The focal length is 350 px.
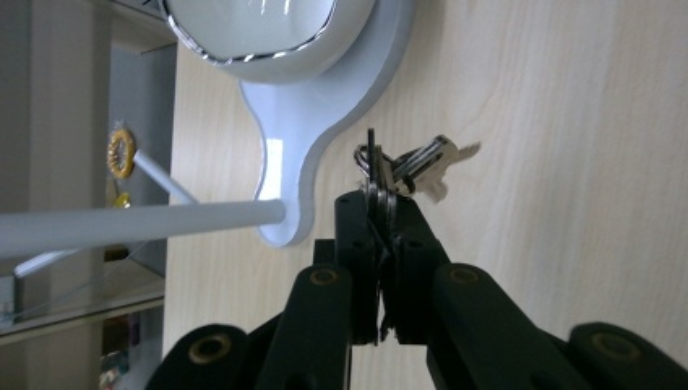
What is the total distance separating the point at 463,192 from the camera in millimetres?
212

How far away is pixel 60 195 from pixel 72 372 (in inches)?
30.25

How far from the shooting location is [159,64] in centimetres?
192.5

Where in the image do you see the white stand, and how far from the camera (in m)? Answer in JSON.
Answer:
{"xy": [286, 171], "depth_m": 0.289}

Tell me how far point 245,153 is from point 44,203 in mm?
1461

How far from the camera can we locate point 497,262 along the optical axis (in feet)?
0.66

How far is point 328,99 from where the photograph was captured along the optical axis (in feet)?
0.85

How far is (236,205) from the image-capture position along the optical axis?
0.26 m

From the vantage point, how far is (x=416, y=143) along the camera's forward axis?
0.23m

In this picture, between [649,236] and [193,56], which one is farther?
[193,56]

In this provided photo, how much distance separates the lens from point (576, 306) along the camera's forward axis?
17.7 cm

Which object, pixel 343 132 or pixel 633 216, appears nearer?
pixel 633 216

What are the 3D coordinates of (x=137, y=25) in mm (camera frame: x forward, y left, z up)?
(1686, 1000, 821)

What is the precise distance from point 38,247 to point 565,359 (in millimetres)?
215

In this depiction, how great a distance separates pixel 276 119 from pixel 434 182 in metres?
0.20

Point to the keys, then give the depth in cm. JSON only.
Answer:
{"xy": [406, 166], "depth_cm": 11.8}

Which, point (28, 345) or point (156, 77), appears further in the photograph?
point (156, 77)

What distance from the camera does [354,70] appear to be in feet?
0.81

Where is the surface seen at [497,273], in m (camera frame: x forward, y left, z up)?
(0.200, -0.087, -0.045)
